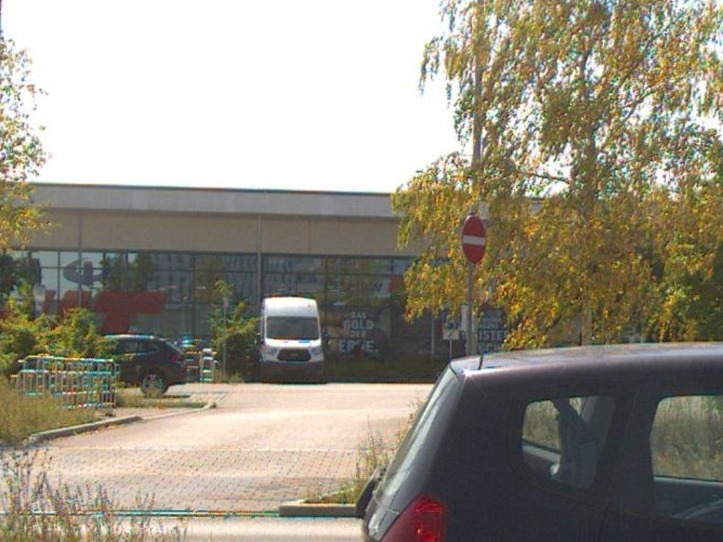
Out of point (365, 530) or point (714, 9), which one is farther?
point (714, 9)

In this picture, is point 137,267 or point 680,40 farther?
point 137,267

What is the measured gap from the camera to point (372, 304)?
6894cm

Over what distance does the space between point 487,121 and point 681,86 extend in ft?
9.14

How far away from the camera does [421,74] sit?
24.0 metres

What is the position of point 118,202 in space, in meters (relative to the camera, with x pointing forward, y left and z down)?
(64.10, 8.68, -2.30)

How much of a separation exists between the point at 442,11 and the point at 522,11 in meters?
1.32

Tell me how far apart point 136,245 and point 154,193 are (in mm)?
4886

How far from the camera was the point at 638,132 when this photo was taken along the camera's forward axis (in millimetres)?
22848

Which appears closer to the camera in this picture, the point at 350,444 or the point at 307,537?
the point at 307,537

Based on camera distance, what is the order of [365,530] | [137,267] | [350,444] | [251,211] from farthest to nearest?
[137,267] > [251,211] > [350,444] > [365,530]

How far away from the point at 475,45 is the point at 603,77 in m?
2.08

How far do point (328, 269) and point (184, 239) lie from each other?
222 inches

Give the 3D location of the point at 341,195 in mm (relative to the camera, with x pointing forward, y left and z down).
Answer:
(64415, 698, -2622)

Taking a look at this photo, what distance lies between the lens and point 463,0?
83.6ft

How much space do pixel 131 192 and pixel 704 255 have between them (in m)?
42.4

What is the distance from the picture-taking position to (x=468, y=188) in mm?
23536

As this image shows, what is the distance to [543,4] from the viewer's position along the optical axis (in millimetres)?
24367

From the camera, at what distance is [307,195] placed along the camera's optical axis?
64.4 metres

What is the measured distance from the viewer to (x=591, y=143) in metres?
22.5

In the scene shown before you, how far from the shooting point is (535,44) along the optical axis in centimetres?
2313

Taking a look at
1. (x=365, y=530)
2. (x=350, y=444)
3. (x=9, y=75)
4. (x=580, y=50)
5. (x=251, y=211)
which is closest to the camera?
(x=365, y=530)

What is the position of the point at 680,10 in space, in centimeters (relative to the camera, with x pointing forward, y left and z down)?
(2393, -437, -341)
